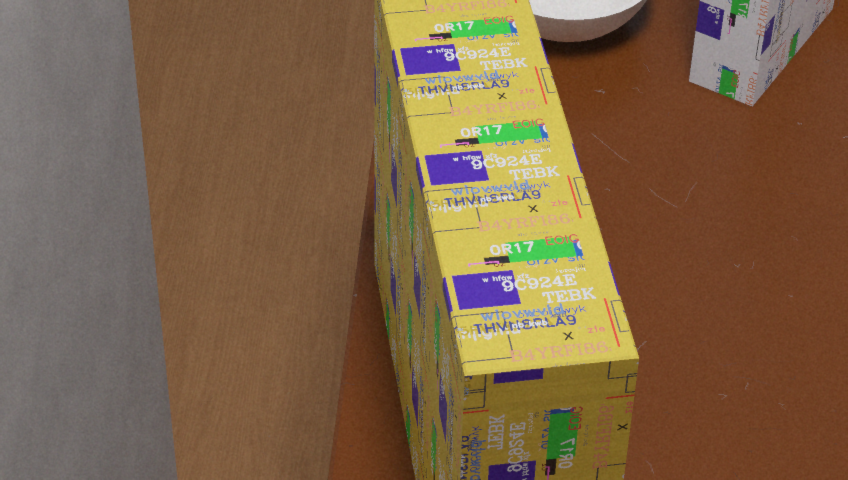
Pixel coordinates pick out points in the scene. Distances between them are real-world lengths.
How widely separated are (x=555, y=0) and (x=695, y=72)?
3.45 inches

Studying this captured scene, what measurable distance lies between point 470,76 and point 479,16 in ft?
0.117

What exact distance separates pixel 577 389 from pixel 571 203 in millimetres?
74

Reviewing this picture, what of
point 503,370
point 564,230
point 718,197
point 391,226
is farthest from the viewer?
point 718,197

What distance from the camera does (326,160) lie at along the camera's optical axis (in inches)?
88.61

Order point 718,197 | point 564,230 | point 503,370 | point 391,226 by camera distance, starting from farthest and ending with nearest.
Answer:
point 718,197
point 391,226
point 564,230
point 503,370

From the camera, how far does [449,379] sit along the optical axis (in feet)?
2.256

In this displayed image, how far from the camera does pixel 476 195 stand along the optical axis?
2.323 feet

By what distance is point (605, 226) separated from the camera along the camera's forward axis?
93.1 centimetres

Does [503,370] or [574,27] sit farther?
[574,27]

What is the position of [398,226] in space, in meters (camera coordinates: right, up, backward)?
(-0.010, 0.005, -0.799)

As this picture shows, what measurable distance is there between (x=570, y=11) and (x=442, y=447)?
0.369 m

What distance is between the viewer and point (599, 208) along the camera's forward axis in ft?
3.082

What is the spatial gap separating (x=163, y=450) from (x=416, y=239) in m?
0.954

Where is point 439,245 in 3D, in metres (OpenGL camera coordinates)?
(0.005, -0.002, -0.690)

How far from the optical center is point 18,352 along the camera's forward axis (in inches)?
44.98

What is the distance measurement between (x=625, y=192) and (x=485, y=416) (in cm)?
30.2

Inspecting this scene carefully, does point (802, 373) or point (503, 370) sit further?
point (802, 373)

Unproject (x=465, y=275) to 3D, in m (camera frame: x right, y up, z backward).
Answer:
(0.014, -0.012, -0.680)

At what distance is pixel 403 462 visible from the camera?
32.69 inches

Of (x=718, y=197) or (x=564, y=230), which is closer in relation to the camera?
(x=564, y=230)

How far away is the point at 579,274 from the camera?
26.82 inches

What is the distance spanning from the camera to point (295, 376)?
2023mm
